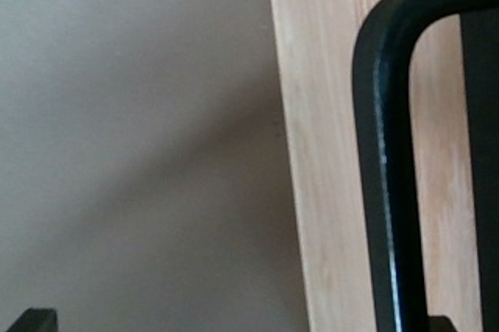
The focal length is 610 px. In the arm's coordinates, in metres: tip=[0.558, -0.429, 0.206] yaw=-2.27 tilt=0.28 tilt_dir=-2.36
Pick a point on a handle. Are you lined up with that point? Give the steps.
Handle: at (390, 228)
Where the gripper would land: (157, 127)
Offset right in the image ~ 0.024 m
Offset up in the image ~ 0.032 m (as if seen from straight overhead; perspective puts the point's pixel below the landing spot)
Image right, in the arm's axes = (cos(yaw), sin(yaw)) = (cos(-2.27), sin(-2.27)) = (-0.644, -0.765)
Image up, in the arm's axes = (-sin(yaw), cos(yaw)) = (0.765, -0.644)
Move = offset right * image right + offset up * image up = 0.024 * (-0.644, -0.765) + 0.032 * (0.765, -0.644) = (0.009, -0.039) m
Goal = tip + move = (0.558, -0.429) + (0.009, -0.039) = (0.567, -0.468) m
Length of the move = sqrt(0.009**2 + (-0.039)**2) = 0.040 m
Lined up (within 0.02 m)? 0.040 >= 0.02, so no
